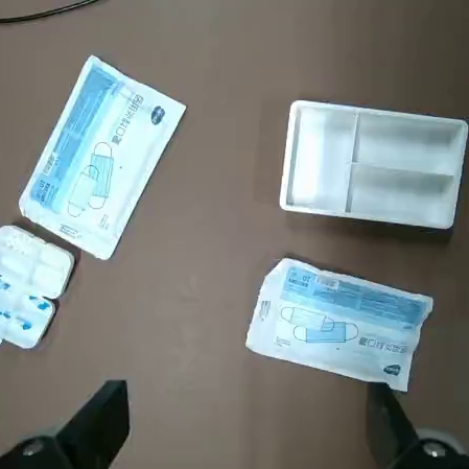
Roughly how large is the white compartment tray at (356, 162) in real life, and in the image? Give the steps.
Real size ≈ 23.5 cm
Edges: (286, 154), (460, 175)
Size in the image = √((460 − 286)² + (175 − 154)²) = 175 px
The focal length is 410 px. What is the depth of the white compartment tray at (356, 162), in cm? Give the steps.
Distance from the camera = focal length × real size ÷ size in the image = 410 × 23.5 ÷ 175 = 55.1 cm
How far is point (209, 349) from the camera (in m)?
0.596
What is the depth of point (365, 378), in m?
0.590
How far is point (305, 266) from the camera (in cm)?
57.1
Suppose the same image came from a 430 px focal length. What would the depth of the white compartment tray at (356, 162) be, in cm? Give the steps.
Distance from the camera = focal length × real size ÷ size in the image = 430 × 23.5 ÷ 175 = 57.7 cm
